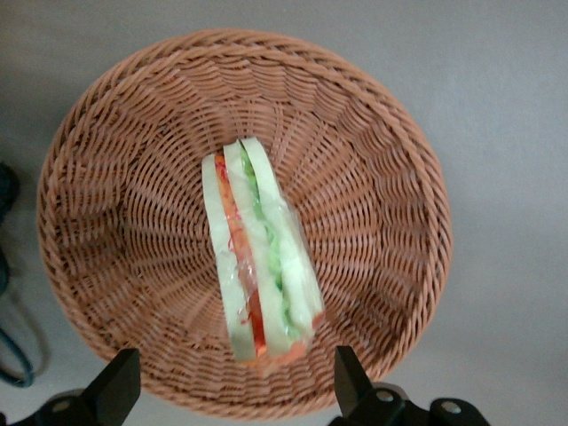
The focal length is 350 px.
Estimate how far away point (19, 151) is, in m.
0.28
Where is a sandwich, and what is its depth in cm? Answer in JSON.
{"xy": [259, 275], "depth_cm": 18.9}
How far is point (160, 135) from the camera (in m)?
0.27
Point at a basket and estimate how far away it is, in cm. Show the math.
Location: (106, 177)
Edge pixels: (75, 105), (415, 343)
Apparent size = √((415 - 75)² + (343 - 105)²) = 415 px
Real size ≈ 28.6 cm
Distance = focal length · real size / apparent size = 350 · 28.6 / 415 = 24.1 cm
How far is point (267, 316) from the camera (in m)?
0.18
